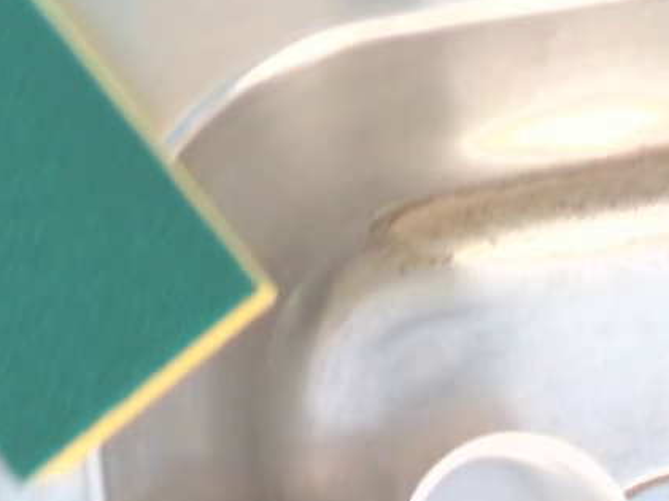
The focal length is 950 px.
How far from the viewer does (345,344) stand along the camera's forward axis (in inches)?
15.92

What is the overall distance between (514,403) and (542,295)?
0.047 m

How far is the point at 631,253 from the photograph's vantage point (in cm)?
40.2

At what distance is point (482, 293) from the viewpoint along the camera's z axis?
0.403m

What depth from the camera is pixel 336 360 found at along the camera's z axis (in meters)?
0.404

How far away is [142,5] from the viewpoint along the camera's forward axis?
16.22 inches

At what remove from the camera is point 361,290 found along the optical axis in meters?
0.406

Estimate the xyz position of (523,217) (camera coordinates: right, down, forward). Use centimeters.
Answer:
(8.1, -1.4, 40.6)

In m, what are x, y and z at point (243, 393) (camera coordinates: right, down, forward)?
(-0.038, 0.060, 0.403)

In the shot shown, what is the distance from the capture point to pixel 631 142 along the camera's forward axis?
40.0 cm

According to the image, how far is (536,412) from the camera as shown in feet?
1.307

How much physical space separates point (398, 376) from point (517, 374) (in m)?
0.050

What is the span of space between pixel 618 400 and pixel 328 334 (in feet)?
0.411

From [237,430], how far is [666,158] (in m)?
0.216

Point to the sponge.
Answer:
[11, 190]
